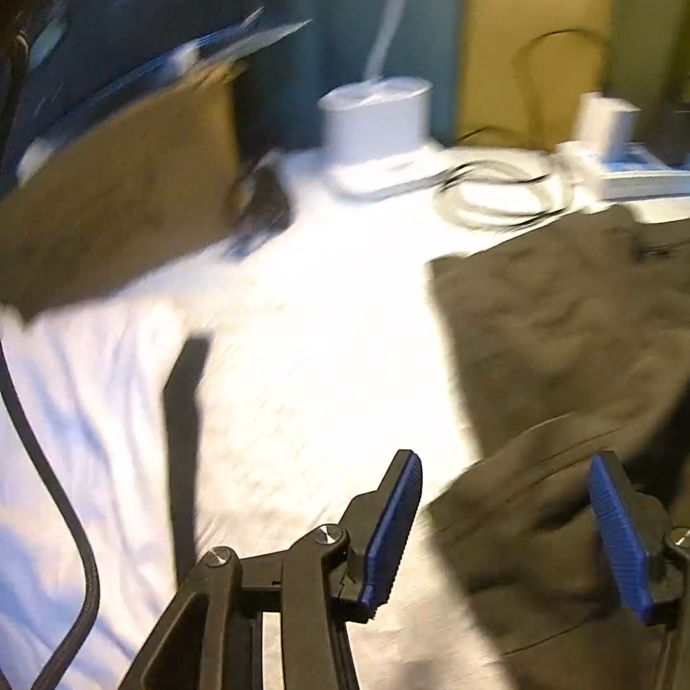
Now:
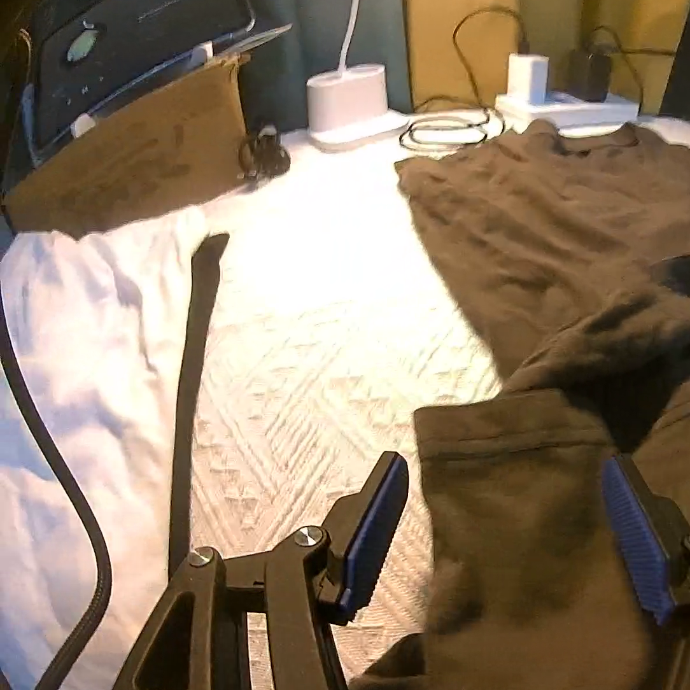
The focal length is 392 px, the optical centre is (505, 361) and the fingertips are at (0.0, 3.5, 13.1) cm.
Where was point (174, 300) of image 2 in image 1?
[144, 464]
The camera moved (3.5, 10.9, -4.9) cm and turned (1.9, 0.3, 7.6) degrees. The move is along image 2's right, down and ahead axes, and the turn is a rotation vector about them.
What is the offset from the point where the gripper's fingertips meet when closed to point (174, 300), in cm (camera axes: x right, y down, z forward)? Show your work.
Match in image 1: (144, 464)
Lens distortion: too large to triangulate
Depth by eye: about 16.3 cm
Right of the camera: about -19.0 cm
Down from the camera: about -3.5 cm
From the fingertips = (right, down, depth) - fingertips = (-19.0, -3.5, 16.3) - (0.0, 3.5, 13.1) = (-19.0, -7.0, 3.2) cm
Between the fingers? no
